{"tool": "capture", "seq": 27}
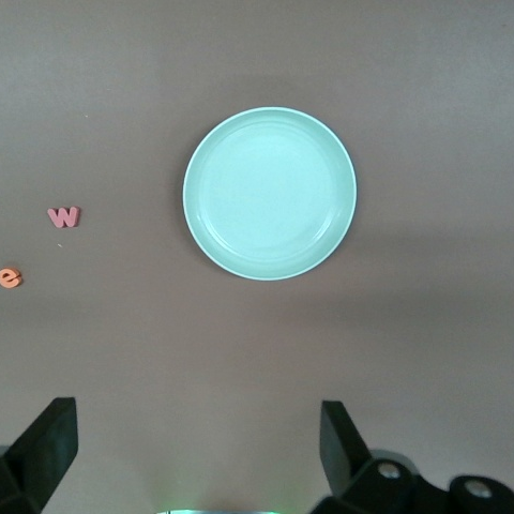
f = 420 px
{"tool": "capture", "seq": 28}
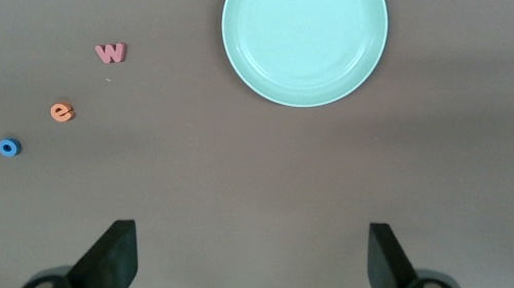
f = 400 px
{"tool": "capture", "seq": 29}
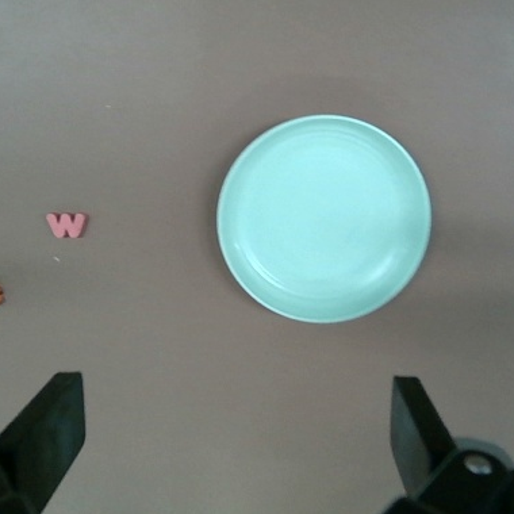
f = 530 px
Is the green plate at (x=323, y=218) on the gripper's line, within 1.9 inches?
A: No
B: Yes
A
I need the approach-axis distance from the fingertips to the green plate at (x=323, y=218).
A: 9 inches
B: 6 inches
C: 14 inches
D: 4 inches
C
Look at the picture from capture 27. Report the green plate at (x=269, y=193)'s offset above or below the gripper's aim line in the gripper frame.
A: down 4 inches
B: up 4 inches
B
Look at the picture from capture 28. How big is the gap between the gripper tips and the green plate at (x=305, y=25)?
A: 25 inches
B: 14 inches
B
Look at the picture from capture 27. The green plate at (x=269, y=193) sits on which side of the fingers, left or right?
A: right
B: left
A
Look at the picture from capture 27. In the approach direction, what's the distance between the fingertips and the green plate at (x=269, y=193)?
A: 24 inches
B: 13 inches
B
